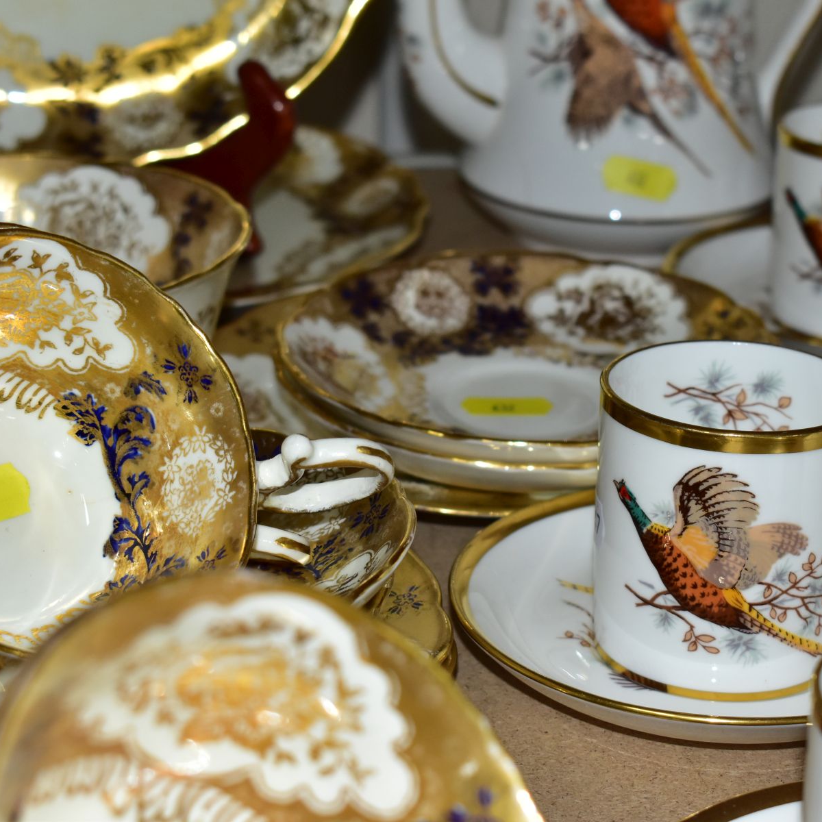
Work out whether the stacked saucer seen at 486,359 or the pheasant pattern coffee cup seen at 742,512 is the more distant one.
stacked saucer
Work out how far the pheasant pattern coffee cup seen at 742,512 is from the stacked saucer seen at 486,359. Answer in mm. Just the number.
176
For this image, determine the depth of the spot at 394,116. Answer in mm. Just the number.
773
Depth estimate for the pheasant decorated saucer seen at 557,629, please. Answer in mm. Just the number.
439
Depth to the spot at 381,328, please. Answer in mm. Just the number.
562
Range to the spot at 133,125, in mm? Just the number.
600
